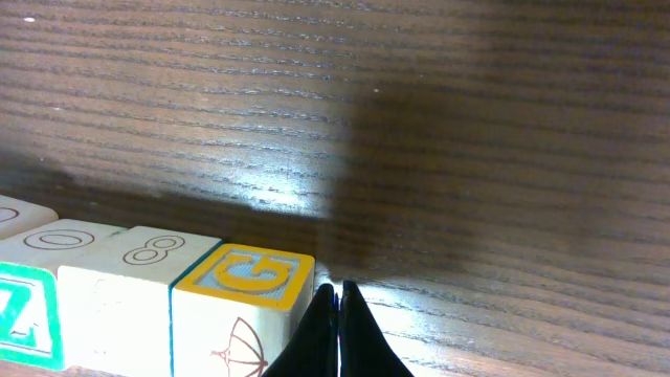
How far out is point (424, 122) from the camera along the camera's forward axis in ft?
0.301

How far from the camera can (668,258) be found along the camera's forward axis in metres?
0.090

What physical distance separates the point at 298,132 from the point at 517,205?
6.4cm

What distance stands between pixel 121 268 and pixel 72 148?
0.052m

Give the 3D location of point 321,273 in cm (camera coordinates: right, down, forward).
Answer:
(-0.3, 2.7, 10.6)

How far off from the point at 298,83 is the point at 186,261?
5.7cm

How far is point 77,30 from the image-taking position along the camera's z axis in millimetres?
100

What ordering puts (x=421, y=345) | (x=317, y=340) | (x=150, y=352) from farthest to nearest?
(x=421, y=345) → (x=150, y=352) → (x=317, y=340)

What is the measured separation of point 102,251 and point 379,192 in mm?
79

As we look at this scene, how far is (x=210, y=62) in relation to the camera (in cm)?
9.7

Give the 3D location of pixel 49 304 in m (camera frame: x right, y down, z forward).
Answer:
(-0.072, 0.030, 0.086)

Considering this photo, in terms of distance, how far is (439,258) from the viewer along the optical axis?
0.327ft

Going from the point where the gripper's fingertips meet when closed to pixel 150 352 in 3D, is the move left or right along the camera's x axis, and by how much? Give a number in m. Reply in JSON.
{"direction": "left", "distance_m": 0.046}

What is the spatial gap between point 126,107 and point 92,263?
4.7 cm

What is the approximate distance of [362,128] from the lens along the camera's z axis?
0.310 feet

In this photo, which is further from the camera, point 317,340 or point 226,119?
point 226,119

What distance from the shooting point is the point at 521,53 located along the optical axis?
0.085 meters

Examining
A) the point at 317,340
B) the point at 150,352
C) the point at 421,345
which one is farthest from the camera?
the point at 421,345

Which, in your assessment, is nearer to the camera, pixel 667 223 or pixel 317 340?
pixel 317 340

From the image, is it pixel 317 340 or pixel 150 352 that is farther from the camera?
pixel 150 352

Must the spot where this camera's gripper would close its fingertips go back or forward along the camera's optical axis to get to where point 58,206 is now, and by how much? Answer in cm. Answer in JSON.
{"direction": "forward", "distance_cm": 2.0}

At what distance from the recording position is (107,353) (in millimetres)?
87

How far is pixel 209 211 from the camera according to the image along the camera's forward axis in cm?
10.7

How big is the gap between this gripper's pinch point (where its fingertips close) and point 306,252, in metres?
0.020

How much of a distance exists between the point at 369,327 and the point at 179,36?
0.092 metres

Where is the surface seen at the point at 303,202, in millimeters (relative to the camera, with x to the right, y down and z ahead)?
(-9, 5, 102)

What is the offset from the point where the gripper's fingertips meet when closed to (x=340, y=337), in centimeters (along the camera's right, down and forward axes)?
(0.2, -0.2, -2.1)
